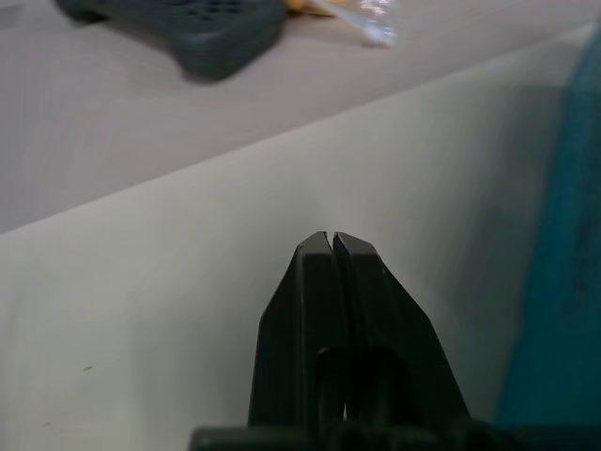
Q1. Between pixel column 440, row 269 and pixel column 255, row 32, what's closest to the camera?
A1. pixel column 440, row 269

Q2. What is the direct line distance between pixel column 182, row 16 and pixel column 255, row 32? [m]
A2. approximately 0.046 m

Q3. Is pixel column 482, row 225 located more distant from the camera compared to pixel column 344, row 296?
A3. yes

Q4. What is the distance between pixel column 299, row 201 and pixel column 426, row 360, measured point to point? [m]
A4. approximately 0.112 m

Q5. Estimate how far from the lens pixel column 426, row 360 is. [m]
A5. approximately 0.061 m

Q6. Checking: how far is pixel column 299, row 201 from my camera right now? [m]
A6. approximately 0.165 m

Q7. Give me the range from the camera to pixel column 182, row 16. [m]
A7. approximately 0.214 m

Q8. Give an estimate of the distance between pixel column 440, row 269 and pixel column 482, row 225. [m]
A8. approximately 0.030 m

